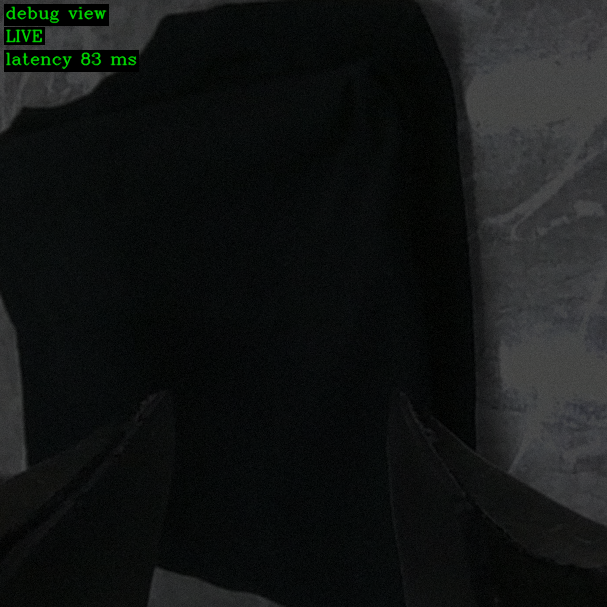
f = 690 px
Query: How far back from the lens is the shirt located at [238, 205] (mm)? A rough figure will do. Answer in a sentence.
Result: The depth is 274 mm.
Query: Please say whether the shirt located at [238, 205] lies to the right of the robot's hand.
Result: nope
